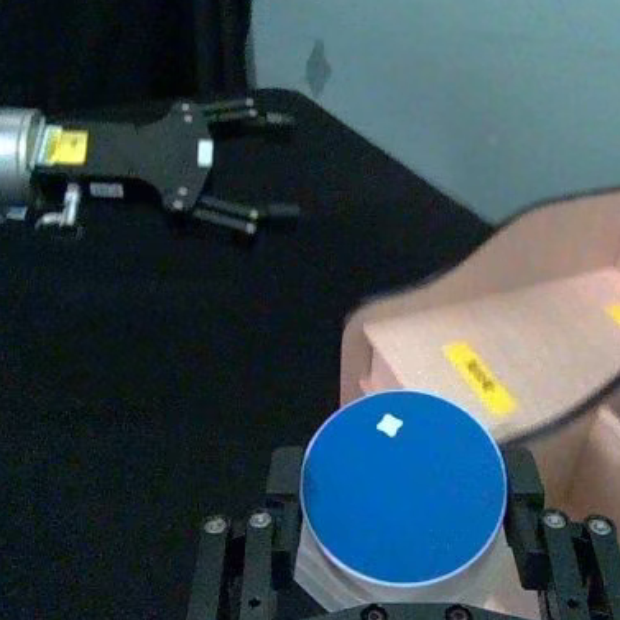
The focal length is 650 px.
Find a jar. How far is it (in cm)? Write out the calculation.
Location: (403, 494)
Endpoints: (301, 499), (505, 499)
Size in the image = 505 - 301 = 204 px
Actual size ≈ 4.5 cm
Distance from the camera = focal length × actual size / size in the image = 650 × 4.5 / 204 = 14.3 cm
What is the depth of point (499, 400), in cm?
30.0
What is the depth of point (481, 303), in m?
0.363
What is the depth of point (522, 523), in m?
0.140
